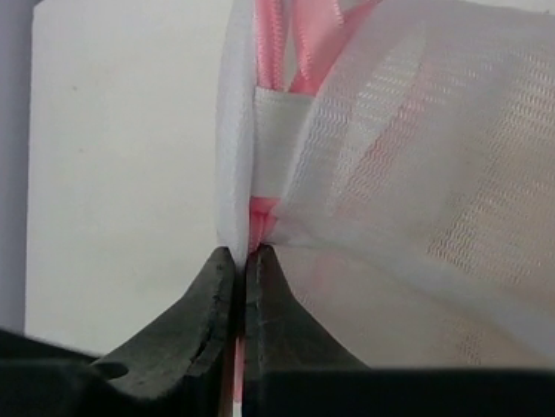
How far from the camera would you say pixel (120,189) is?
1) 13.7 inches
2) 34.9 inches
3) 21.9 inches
3) 21.9 inches
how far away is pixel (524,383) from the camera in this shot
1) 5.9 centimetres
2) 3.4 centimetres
2) 3.4 centimetres
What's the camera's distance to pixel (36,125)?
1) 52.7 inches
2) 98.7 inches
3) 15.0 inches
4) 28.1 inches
4) 28.1 inches
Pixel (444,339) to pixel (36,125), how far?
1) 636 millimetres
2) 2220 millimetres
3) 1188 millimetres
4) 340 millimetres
1) 636 millimetres
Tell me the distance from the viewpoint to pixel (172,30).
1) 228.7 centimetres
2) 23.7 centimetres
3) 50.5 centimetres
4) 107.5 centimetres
3) 50.5 centimetres
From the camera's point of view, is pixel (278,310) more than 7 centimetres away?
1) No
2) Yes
2) Yes
